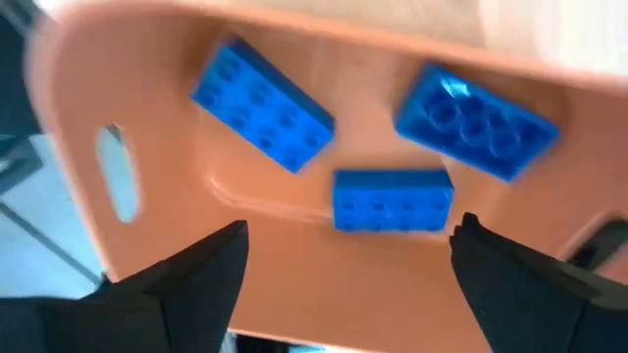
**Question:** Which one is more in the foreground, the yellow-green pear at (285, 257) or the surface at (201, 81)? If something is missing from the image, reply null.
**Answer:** null

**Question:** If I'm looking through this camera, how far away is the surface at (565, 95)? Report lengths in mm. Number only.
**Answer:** 138

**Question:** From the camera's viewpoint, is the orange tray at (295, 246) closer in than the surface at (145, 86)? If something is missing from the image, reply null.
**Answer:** No

